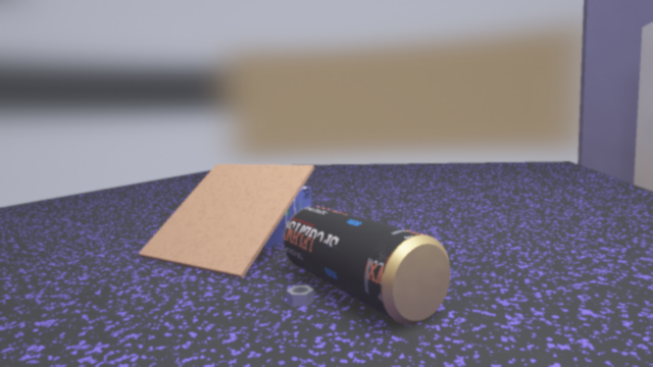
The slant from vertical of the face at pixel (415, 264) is 0°.
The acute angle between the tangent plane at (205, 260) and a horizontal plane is 36°.
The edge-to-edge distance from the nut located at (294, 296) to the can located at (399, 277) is 1 cm.
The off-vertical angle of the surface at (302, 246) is 9°.
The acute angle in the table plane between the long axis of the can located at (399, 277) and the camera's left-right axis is 59°.
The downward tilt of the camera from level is 7°.
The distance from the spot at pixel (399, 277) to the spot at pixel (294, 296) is 8 cm.
